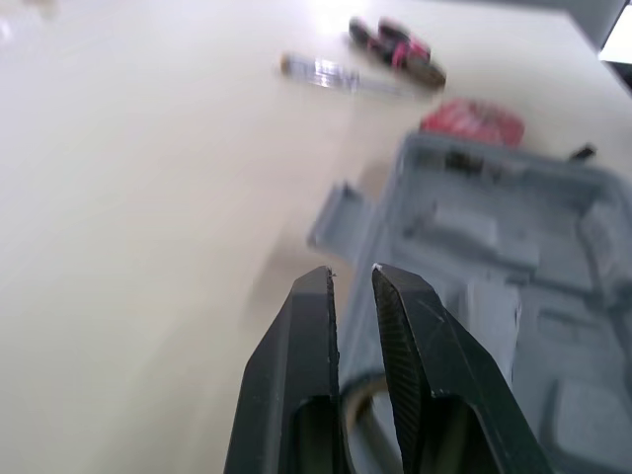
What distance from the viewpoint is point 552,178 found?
21.5cm

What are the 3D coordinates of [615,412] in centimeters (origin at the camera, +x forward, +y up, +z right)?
(13.1, -5.8, 10.0)

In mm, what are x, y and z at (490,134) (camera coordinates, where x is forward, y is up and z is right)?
(250, 67, 111)

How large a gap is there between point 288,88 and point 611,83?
11.90 inches

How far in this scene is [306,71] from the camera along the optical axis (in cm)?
35.0

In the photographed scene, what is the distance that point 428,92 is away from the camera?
33.1 centimetres

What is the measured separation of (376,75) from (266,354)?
333 millimetres

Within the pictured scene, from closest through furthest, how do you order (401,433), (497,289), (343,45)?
(401,433) → (497,289) → (343,45)

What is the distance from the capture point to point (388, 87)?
33.4 centimetres

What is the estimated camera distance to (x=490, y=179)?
8.88 inches

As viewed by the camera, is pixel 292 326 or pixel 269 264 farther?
pixel 269 264

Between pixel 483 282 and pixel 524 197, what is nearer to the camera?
pixel 483 282

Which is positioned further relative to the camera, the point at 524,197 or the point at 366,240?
the point at 524,197

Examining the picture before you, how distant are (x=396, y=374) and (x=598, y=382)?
4.42 inches

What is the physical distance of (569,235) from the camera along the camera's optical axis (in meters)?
0.19

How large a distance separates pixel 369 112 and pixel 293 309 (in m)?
0.25

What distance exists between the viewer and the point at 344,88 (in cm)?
32.8

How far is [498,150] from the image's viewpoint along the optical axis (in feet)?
0.72

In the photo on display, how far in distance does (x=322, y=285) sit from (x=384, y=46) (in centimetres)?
35.4

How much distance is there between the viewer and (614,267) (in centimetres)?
17.4

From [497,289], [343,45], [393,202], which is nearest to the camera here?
[497,289]

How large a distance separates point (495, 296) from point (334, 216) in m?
0.07

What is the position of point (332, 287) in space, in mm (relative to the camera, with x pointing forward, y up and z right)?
(86, -11, 3)
